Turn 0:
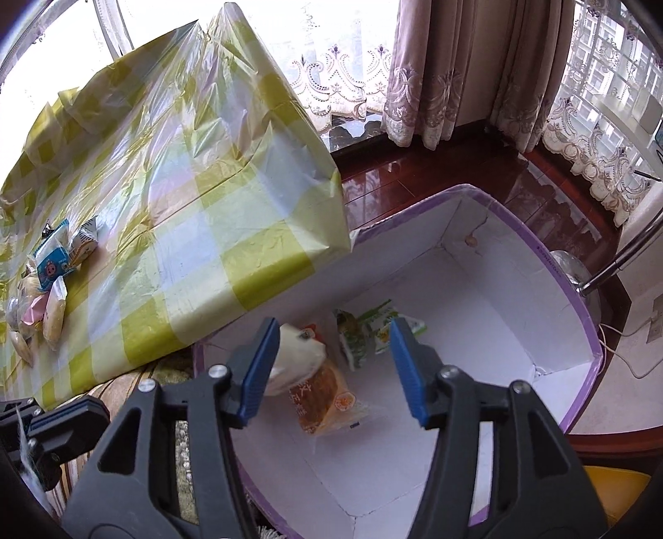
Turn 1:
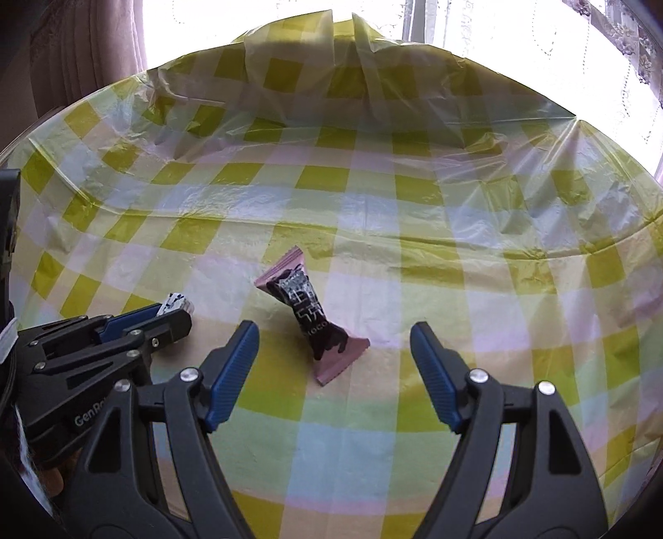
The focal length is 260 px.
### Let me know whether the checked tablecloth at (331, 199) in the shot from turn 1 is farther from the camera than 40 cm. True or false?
false

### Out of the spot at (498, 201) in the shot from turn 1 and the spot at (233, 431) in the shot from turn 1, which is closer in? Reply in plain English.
Depth-wise, of the spot at (498, 201) in the shot from turn 1 and the spot at (233, 431) in the shot from turn 1, the nearer is the spot at (233, 431) in the shot from turn 1.

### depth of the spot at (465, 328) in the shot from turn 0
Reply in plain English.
The spot at (465, 328) in the shot from turn 0 appears at a camera distance of 26.8 cm.

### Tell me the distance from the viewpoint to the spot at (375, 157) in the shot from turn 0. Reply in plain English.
Seen from the camera, the spot at (375, 157) in the shot from turn 0 lies at a depth of 114.2 cm.

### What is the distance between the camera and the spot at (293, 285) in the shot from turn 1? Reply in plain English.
Along the camera's viewing axis, the spot at (293, 285) in the shot from turn 1 is 14.8 cm out.

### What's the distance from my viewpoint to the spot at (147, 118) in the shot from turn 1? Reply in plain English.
Measured from the camera, the spot at (147, 118) in the shot from turn 1 is 29.7 cm away.

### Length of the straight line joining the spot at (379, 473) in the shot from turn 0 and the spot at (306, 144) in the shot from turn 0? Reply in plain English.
Measured point to point, the spot at (379, 473) in the shot from turn 0 and the spot at (306, 144) in the shot from turn 0 are 32.4 cm apart.

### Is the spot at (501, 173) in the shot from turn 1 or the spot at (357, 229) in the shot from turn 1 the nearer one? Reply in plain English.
The spot at (501, 173) in the shot from turn 1 and the spot at (357, 229) in the shot from turn 1 differ in depth, and the closer of them is the spot at (357, 229) in the shot from turn 1.

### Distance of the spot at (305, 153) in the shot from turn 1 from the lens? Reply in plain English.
The spot at (305, 153) in the shot from turn 1 has a depth from the camera of 32.5 cm.

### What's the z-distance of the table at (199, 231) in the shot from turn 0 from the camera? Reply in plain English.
The z-distance from the camera to the table at (199, 231) in the shot from turn 0 is 18.9 cm.

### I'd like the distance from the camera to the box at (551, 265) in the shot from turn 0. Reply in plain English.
From the lens, the box at (551, 265) in the shot from turn 0 is about 18.1 cm away.

